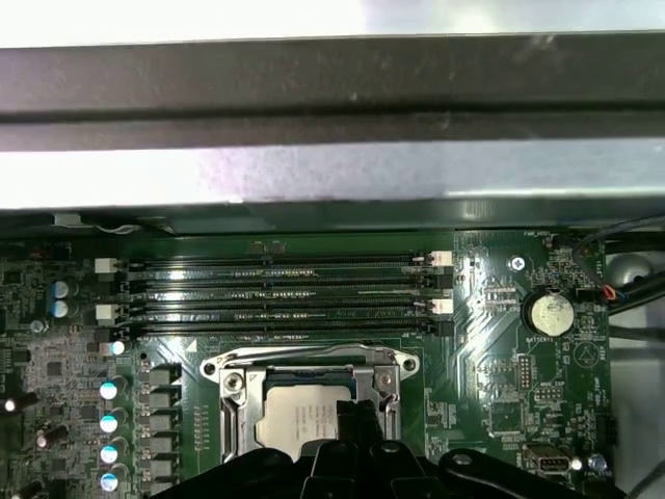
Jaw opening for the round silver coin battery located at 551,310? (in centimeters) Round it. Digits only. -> 2
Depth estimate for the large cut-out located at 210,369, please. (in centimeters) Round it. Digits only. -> 19
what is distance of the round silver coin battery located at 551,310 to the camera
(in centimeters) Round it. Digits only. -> 19
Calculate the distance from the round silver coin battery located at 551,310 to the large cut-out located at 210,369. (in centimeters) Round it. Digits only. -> 16
